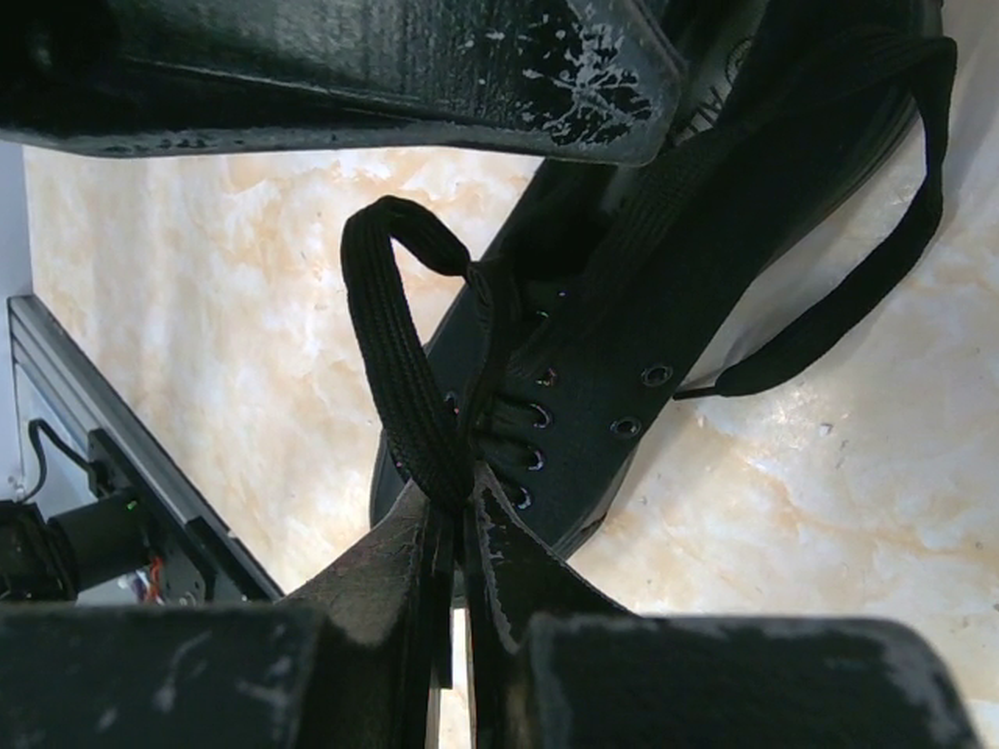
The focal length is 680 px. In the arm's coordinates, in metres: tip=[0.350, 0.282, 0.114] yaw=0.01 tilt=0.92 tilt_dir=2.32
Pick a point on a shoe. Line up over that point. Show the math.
Shoe: at (628, 253)
Where the gripper would land: (584, 420)
Gap right in the image: about 0.022 m
Gap up in the image: about 0.047 m
Image right, in the arm's axes = (cos(yaw), sin(yaw)) = (cos(0.01), sin(0.01)) = (1.000, 0.010)
Image up, in the arm's axes = (-sin(yaw), cos(yaw)) = (-0.010, 1.000)
Move = gap right * image right + gap up * image up = 0.022 * (1.000, 0.010) + 0.047 * (-0.010, 1.000) = (0.022, 0.047) m
Goal = tip + move = (0.350, 0.282) + (0.022, 0.047) = (0.372, 0.329) m
Distance to move = sqrt(0.022^2 + 0.047^2) = 0.052 m
Lined up to begin with (within 0.02 m)? 0.052 >= 0.02, so no
